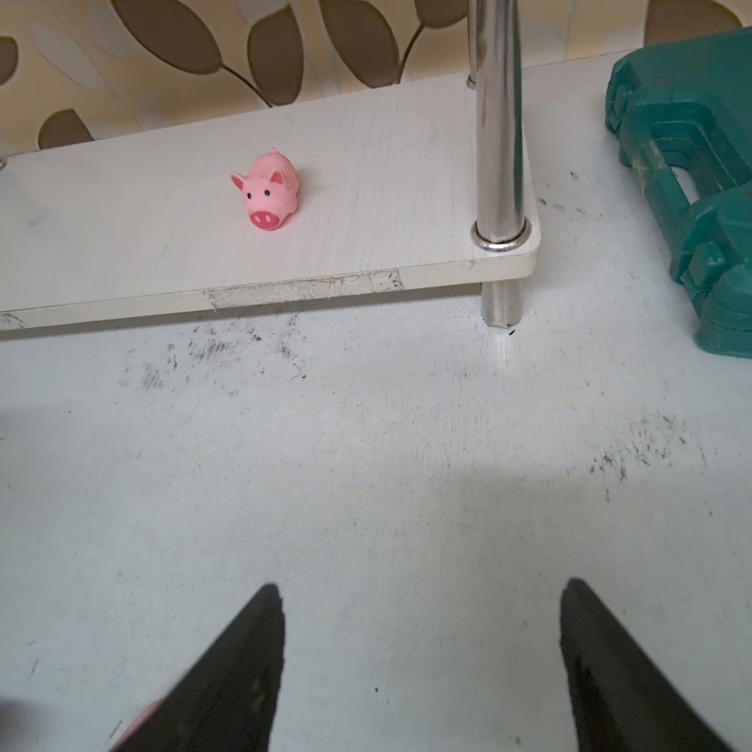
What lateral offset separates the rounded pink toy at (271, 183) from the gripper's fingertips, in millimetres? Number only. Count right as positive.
-91
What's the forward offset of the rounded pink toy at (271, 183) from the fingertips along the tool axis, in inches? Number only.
8.7
